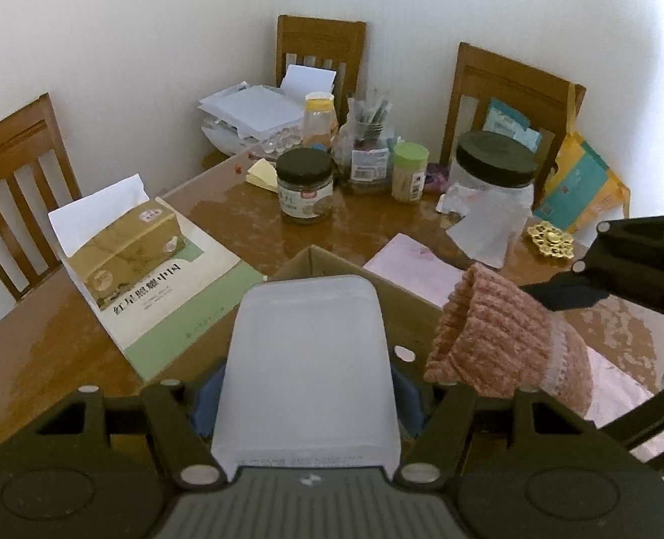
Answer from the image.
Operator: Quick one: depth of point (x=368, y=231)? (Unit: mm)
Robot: about 465 millimeters
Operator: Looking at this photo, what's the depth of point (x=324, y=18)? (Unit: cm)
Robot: about 107.7 centimeters
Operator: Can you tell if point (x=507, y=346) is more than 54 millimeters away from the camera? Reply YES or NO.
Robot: YES
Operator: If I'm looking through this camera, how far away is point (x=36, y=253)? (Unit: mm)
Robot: about 832 millimeters
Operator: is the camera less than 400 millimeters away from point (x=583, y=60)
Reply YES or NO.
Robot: NO
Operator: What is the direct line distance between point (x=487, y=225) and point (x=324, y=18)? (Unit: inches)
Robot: about 43.0 inches
